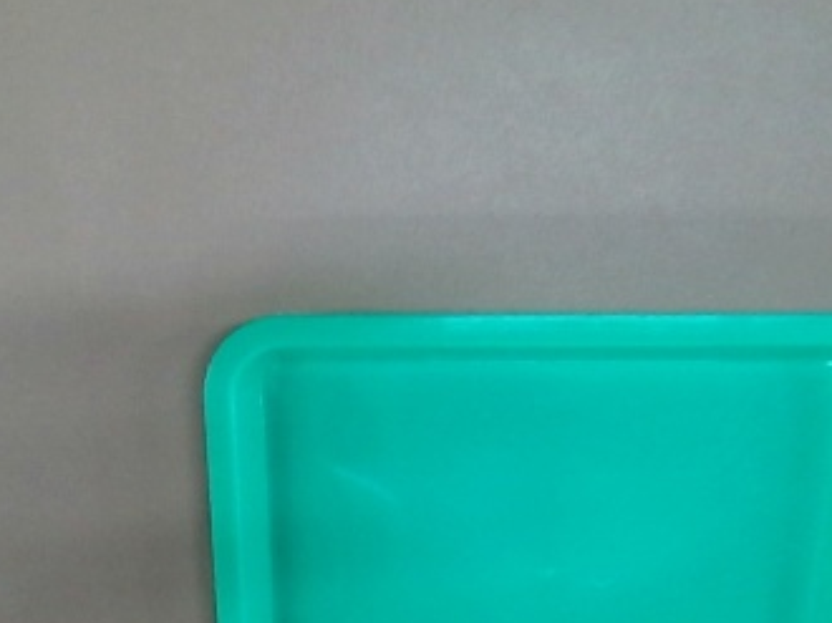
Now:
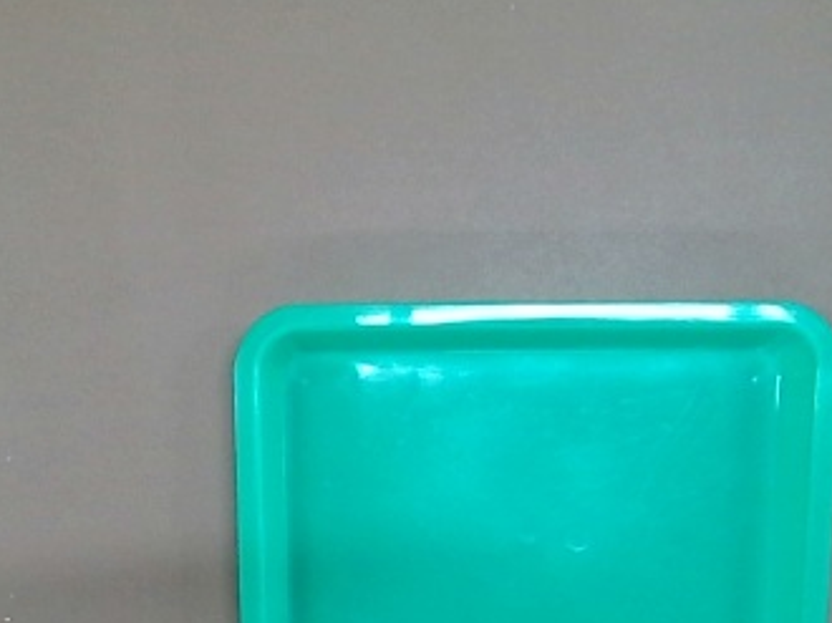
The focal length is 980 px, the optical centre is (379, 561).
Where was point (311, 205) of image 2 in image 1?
[292, 181]
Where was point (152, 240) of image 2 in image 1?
[96, 224]
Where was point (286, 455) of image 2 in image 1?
[267, 481]
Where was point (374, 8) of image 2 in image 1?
out of view
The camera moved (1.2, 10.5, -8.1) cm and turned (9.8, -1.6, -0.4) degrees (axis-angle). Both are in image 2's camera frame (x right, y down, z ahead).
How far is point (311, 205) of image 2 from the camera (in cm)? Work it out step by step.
In image 1: (292, 181)
Lens distortion: small
With the camera's turn undone = (292, 181) rotated by (-9.8, 1.6, 0.4) degrees = (325, 364)
Shift in y = 364 - 205 = 159 px
Pixels from centre = 364 - 561 = -197 px
Depth = (focal length * move down - pixels from centre * move ahead) / shift = (980 * 10.5 - (-197) * (-8.1)) / 159 = (10290 - 1595.7) / 159 = 8694.3 / 159 = 54.7 cm
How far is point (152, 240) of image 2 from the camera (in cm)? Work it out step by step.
In image 1: (96, 224)
Lens distortion: small
With the camera's turn undone = (96, 224) rotated by (-9.8, 1.6, 0.4) degrees = (138, 403)
Shift in y = 403 - 240 = 163 px
Pixels from centre = 403 - 561 = -158 px
Depth = (focal length * move down - pixels from centre * move ahead) / shift = (980 * 10.5 - (-158) * (-8.1)) / 163 = (10290 - 1279.8) / 163 = 9010.2 / 163 = 55.3 cm
